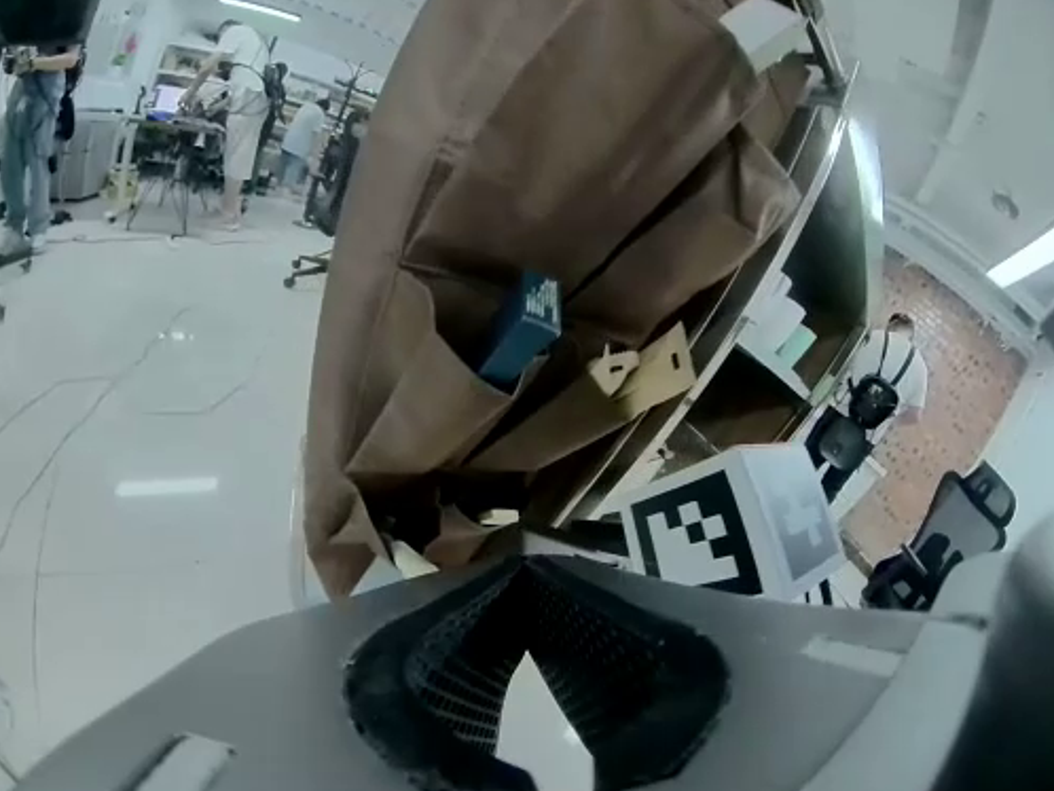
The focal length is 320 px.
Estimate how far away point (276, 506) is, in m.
0.57
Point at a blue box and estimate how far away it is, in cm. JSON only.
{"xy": [519, 328], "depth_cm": 13.1}
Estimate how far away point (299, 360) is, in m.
1.06
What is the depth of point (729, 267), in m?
0.20
